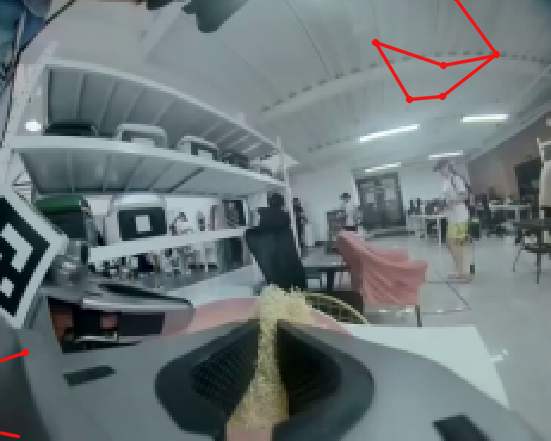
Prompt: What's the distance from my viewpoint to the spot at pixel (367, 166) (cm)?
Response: 527.4 centimetres

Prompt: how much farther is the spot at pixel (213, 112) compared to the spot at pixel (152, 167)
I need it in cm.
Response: 24.5 centimetres

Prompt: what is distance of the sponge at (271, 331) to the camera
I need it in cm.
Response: 10.0 centimetres

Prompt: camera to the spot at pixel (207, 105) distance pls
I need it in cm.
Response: 99.8 centimetres

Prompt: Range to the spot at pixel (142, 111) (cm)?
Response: 81.3 centimetres

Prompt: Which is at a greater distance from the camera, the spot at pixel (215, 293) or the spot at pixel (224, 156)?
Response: the spot at pixel (224, 156)

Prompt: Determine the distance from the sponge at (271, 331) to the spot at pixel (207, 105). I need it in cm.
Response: 132.5 centimetres

